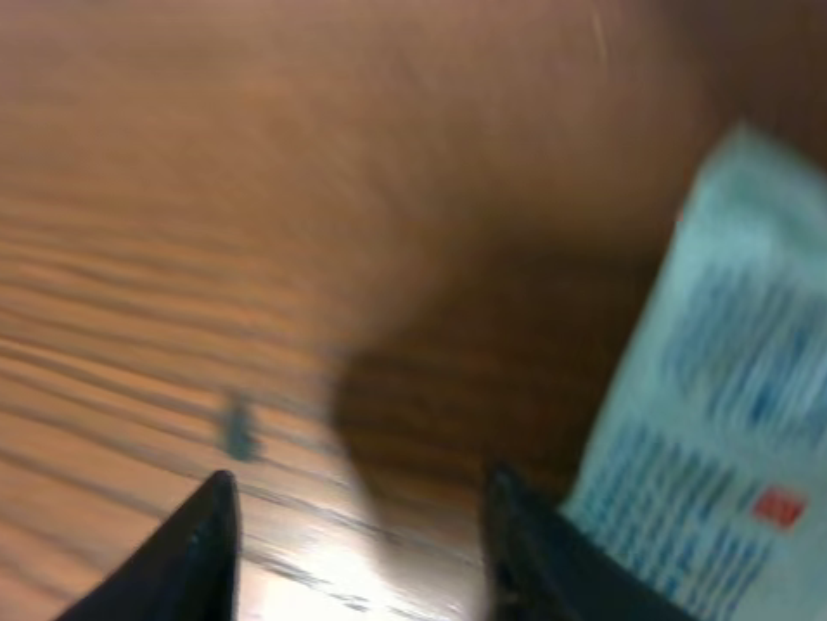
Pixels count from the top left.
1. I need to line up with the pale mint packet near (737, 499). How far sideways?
Right 7.0 centimeters
